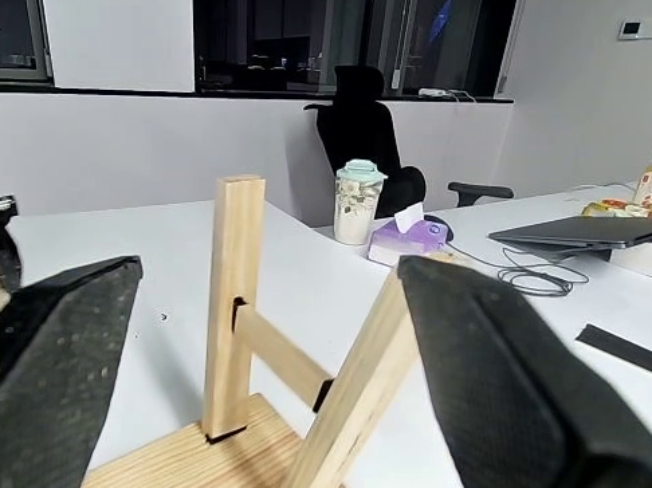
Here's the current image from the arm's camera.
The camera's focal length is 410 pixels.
Query: Is the surface at (499, 322) out past 90 mm from the camera? (yes/no)
Result: no
Query: Pick the nearer of the surface at (54, 398) and the surface at (113, 325). Reply in plain English.
Result: The surface at (54, 398) is closer.
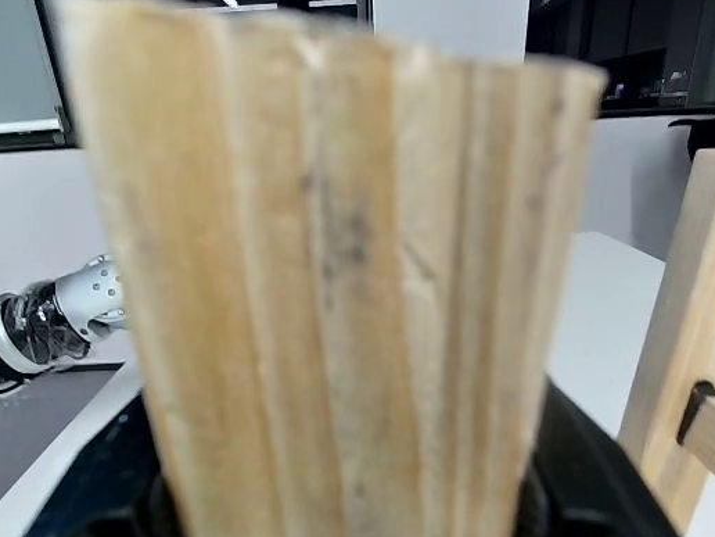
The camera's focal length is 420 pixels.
Query: Is the surface at (435, 457) out past 120 mm from the camera? (yes/no)
Result: no
Query: Pick the nearer of the surface at (290, 224) and the surface at (694, 185). Reply in plain English.
Result: The surface at (290, 224) is closer.
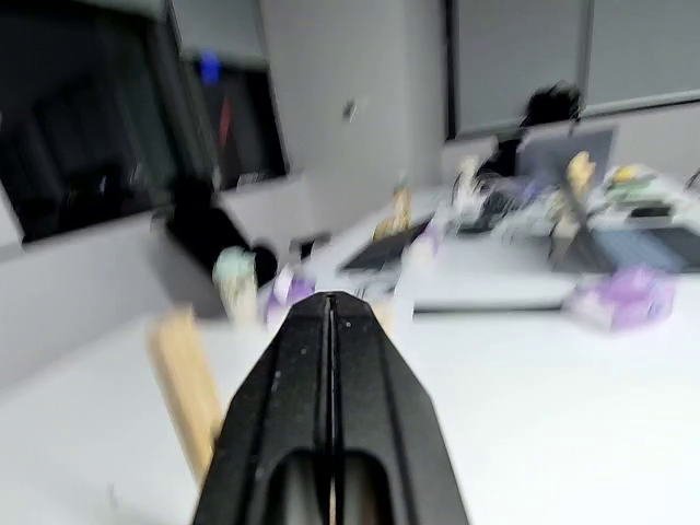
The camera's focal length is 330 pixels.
Query: Is the surface at (409, 229) out past 1600 mm from the camera? (yes/no)
Result: no
Query: Pick the nearer of the surface at (638, 304) and the surface at (487, 240). Reply in plain English.
Result: The surface at (638, 304) is closer.
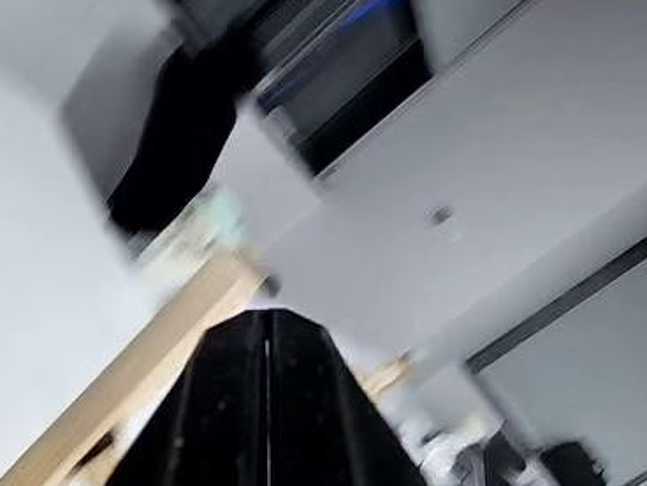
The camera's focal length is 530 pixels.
Query: Is the surface at (9, 437) out past 200 mm from the camera? (yes/no)
Result: yes
Query: Pick the nearer of the surface at (120, 263) and the surface at (329, 365). Reply in plain English.
Result: The surface at (329, 365) is closer.
